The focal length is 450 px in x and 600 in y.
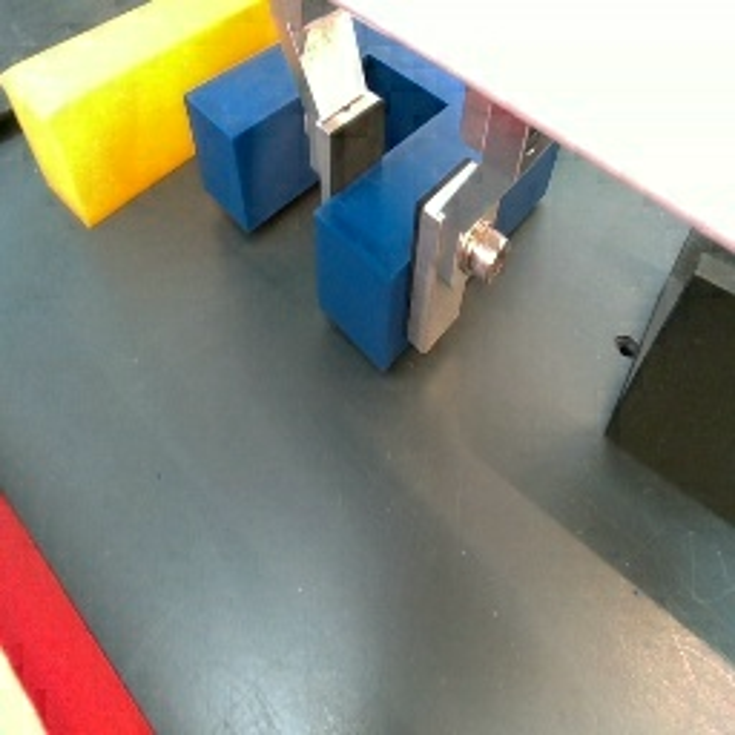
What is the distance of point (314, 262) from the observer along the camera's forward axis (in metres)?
0.172

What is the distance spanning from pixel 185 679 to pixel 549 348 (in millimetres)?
129

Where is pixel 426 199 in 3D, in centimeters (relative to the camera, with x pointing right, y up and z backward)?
(1.8, 3.4, -11.8)

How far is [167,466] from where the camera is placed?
130 mm

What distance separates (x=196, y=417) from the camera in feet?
0.454

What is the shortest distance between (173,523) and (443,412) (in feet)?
0.267

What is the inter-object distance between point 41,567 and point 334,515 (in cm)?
7.0

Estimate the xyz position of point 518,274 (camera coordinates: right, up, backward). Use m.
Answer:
(0.060, 0.027, -0.168)

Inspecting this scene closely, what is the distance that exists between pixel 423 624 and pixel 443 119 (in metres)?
0.132

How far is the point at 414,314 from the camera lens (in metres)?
0.138

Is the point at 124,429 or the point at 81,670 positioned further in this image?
the point at 124,429

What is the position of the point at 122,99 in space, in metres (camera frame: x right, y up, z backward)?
(-0.092, 0.080, -0.174)

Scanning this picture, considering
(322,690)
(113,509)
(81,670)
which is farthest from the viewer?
(113,509)

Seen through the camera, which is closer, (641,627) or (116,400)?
(641,627)

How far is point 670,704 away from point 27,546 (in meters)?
0.151

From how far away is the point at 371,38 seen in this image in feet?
0.648

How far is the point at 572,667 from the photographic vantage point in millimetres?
104

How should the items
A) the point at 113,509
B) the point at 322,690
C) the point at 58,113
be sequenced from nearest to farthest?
the point at 322,690 < the point at 113,509 < the point at 58,113

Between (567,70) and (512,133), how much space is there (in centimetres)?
3.4

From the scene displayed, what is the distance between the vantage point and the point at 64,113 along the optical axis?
16.0 cm

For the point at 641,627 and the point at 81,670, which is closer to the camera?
the point at 81,670

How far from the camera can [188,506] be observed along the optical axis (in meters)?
0.124

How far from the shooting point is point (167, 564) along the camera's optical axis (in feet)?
0.382
